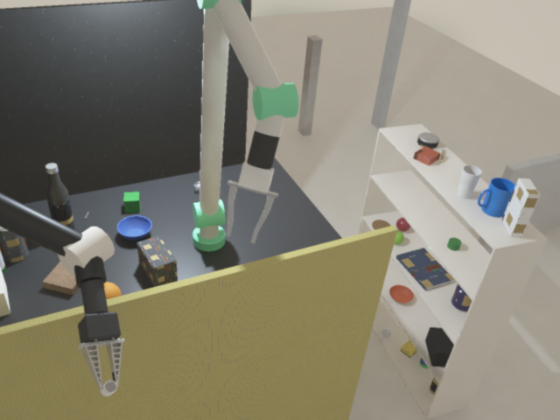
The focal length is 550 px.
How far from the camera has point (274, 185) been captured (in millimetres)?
1945

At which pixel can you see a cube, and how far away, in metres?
(132, 202), 1.736 metres

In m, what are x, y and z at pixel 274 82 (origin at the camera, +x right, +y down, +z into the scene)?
(-0.012, -0.266, 1.141)

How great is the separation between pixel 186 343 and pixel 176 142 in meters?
1.078

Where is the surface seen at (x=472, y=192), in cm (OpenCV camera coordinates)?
(69.9, -6.2, 197.8)

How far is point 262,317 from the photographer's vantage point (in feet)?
4.691

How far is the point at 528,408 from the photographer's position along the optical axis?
237.2 centimetres

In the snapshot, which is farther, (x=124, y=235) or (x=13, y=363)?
(x=124, y=235)

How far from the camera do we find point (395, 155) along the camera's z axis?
8.001 ft

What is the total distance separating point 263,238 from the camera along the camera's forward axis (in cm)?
170.3

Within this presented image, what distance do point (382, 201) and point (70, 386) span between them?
170.1cm

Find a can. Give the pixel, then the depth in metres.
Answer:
[10, 245], 1.499 metres

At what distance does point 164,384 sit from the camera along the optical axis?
1.415 metres

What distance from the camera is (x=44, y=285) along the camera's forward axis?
146.4 cm

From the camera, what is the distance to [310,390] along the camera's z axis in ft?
5.762

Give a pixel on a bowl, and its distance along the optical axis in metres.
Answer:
[134,227], 1.691 metres

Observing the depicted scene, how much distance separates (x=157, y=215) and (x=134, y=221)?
8.7 centimetres

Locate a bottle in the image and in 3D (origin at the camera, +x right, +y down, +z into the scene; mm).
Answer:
[58,198], at (-636, -34, 1563)

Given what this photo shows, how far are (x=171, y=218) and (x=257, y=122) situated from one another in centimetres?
68.7

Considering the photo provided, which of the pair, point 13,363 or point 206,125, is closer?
point 13,363
